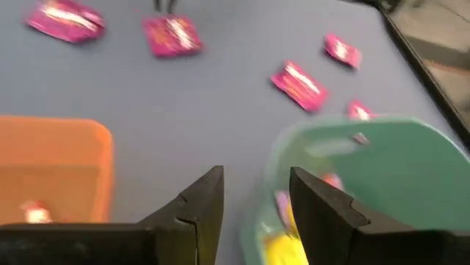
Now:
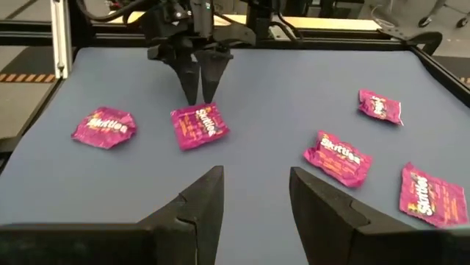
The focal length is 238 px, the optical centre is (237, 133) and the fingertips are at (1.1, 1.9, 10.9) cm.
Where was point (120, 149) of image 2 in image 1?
[86, 44]
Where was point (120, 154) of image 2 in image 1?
[86, 51]
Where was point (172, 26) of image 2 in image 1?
out of view
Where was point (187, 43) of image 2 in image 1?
out of view
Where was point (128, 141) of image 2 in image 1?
[95, 38]
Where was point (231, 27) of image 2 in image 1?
out of view
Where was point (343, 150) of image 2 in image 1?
[305, 80]
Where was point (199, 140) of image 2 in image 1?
[173, 50]
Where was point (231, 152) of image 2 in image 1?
[204, 66]
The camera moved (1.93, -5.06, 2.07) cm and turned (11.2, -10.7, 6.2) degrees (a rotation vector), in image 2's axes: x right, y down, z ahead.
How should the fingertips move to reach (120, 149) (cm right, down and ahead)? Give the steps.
Same point in image 1: (86, 44)
Lens distortion: small
Corrected for the turn = (86, 44) rotated by (-11.2, 10.7, -6.2) degrees = (142, 112)
Disparity in y = 112 - 149 = -37 px
Pixels from centre = 112 - 133 = -21 px
Depth = (focal length × move down - pixels from centre × move ahead) / disparity = (238 × (-5.06) - (-21) × 2.07) / (-37) = (-1204.28 - (-43.47)) / (-37) = -1160.81 / (-37) = 31.4 cm
Right of the camera = (x - centre x) × depth / focal length = (120 - 237) × 31.4 / 238 = -15.4 cm
Down from the camera = (y - centre y) × depth / focal length = (149 - 133) × 31.4 / 238 = 2.1 cm
From the fingertips = (right, down, depth) - fingertips = (-15.4, 2.1, 31.4) - (1.1, 1.9, 10.9) = (-16.5, 0.2, 20.5) cm
Would closing now pinch that exact spot? no
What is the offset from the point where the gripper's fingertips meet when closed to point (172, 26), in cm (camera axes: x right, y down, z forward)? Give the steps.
Same point in image 1: out of view, so can't triangulate
Estimated depth ≈ 29.8 cm
Right of the camera = (x - centre x) × depth / focal length = (172 - 237) × 29.8 / 238 = -8.1 cm
Down from the camera = (y - centre y) × depth / focal length = (26 - 133) × 29.8 / 238 = -13.4 cm
From the fingertips = (right, down, depth) - fingertips = (-8.1, -13.4, 29.8) - (1.1, 1.9, 10.9) = (-9.2, -15.3, 18.9) cm
Would closing now pinch that exact spot? no
